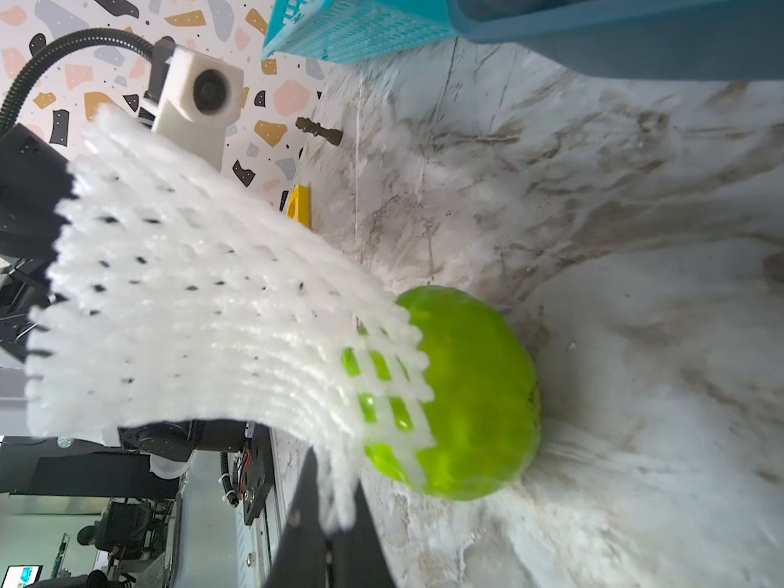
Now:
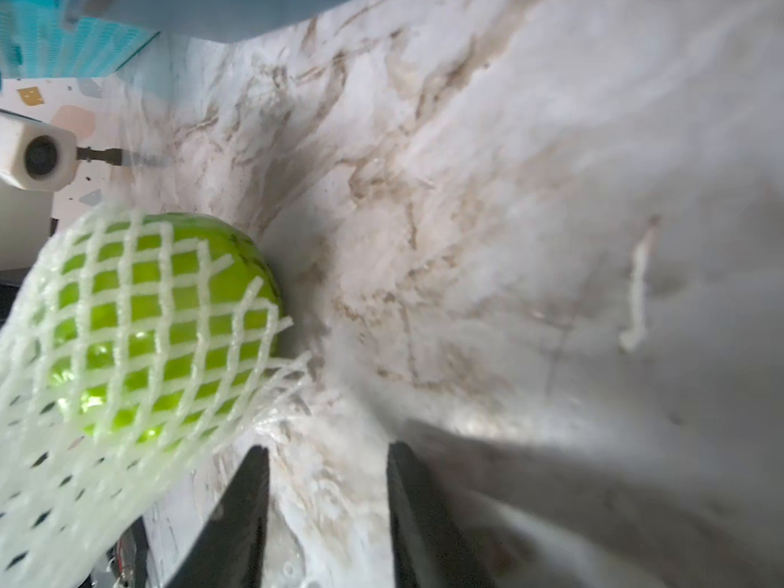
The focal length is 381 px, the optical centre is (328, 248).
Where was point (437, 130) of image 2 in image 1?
out of view
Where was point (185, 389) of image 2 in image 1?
moved
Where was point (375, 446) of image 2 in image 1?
[726, 546]
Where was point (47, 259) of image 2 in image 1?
moved
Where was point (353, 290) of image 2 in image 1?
[732, 373]
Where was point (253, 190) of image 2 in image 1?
[561, 222]
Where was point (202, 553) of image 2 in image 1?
on the gripper
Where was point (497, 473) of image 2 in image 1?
out of view
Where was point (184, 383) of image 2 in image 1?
moved
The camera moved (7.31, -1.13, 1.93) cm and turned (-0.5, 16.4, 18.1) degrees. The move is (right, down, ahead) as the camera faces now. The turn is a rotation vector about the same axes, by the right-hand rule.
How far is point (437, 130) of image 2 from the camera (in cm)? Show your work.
Same point in image 1: out of view, so can't triangulate
Estimated depth ≈ 8.6 cm
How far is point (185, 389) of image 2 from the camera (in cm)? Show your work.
Same point in image 1: it moved, so can't triangulate
Estimated depth ≈ 10.1 cm
